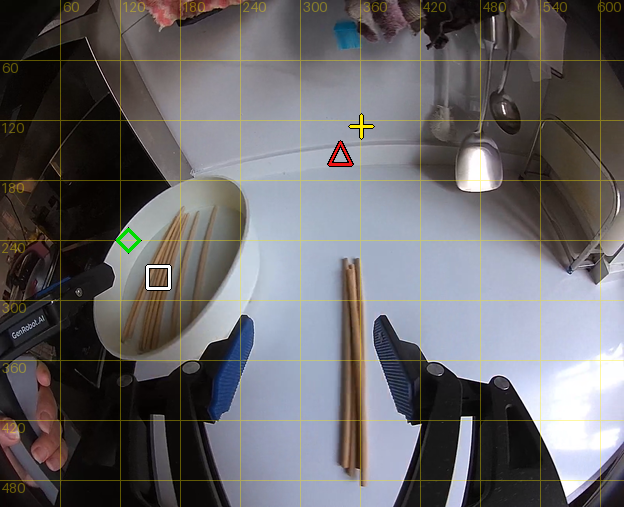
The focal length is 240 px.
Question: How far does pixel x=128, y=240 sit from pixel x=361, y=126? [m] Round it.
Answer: 0.45

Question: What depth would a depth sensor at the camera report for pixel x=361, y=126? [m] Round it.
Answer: 0.34

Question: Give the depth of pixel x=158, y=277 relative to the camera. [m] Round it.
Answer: 0.30

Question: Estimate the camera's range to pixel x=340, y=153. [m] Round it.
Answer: 0.38

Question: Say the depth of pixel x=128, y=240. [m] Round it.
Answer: 0.33

